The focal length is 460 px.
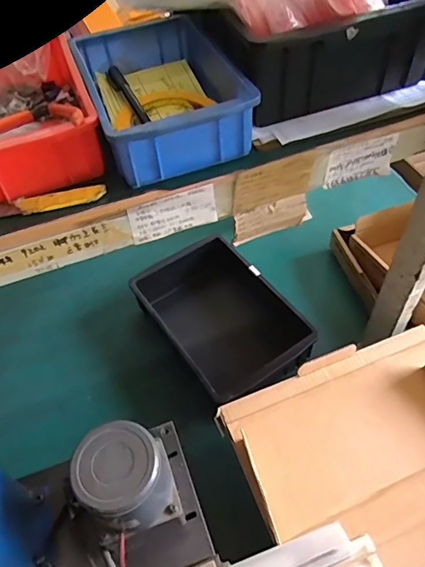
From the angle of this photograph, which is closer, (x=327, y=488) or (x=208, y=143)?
(x=208, y=143)

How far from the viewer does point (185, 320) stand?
82.0 cm

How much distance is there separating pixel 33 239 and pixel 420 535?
0.53m

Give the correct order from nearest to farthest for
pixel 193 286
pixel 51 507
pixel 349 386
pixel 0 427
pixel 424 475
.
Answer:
pixel 51 507 → pixel 424 475 → pixel 349 386 → pixel 0 427 → pixel 193 286

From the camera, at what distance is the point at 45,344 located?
86.3 cm

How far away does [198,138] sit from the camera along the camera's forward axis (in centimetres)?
38.8

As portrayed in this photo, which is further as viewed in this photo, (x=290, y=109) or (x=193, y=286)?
(x=193, y=286)

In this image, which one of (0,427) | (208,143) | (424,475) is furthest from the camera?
(0,427)

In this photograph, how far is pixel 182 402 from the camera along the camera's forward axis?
0.75m

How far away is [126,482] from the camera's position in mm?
374

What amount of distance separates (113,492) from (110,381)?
44.5 centimetres

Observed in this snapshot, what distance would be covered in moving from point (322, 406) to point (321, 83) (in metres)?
0.40

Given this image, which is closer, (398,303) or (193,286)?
(398,303)

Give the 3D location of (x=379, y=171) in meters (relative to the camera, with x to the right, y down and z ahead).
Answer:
(0.181, -0.121, 0.492)

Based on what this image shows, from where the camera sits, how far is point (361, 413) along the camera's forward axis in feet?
1.99

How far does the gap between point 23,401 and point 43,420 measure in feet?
0.22

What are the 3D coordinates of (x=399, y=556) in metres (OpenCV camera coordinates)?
(0.214, 0.312, 0.519)

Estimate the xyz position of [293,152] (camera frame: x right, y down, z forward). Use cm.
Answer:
(7.6, -12.3, 42.5)

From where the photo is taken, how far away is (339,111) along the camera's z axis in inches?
17.40

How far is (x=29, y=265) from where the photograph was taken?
0.41 meters

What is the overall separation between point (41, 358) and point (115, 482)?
0.53 m

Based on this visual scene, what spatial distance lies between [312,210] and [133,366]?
20.05 inches

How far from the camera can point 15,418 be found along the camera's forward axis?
74.5 centimetres
